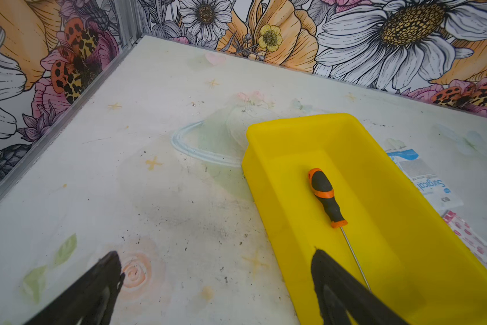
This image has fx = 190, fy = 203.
**Question:** Aligning with the yellow bin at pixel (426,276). Lateral correction? Vertical correction, in centimetres? Digits only. Positive means left and up.
**Answer:** (-24, -13)

**Question:** left/right distance from the fingertips to the screwdriver
I need it in centimetres. Digits only. Use signs: + is left.
**Answer:** -15

**Question:** How far is the screwdriver in front of your fingers, counting only the direction they point, in centimetres? Digits only.
**Answer:** 16

**Question:** How much more forward travel do the fingers need to be level with the yellow bin, in centimetres? Digits only.
**Answer:** 8

